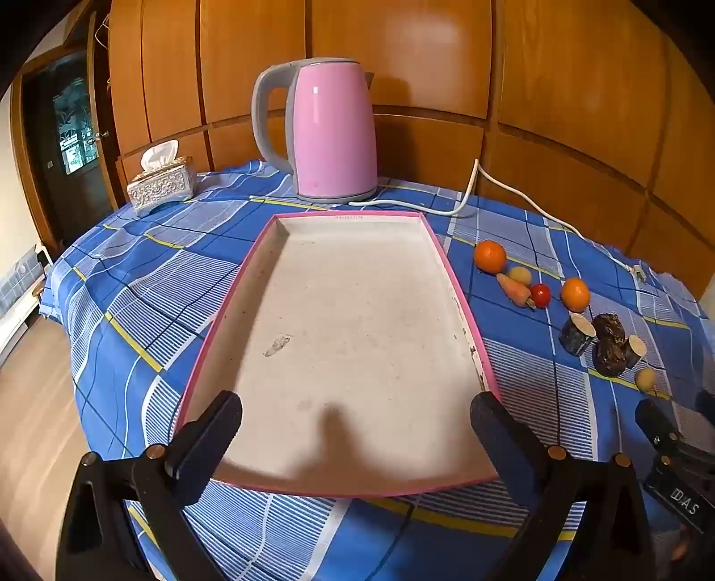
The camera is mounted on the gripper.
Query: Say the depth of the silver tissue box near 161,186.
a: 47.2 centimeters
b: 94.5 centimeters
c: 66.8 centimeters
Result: a
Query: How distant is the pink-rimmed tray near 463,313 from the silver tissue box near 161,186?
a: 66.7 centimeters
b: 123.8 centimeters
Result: a
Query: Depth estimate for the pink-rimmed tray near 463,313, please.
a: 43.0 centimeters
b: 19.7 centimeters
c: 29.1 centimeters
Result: b
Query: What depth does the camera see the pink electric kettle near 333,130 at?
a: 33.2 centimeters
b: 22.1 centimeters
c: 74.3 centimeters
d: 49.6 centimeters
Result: a
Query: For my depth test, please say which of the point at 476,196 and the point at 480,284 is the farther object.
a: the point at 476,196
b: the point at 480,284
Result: a
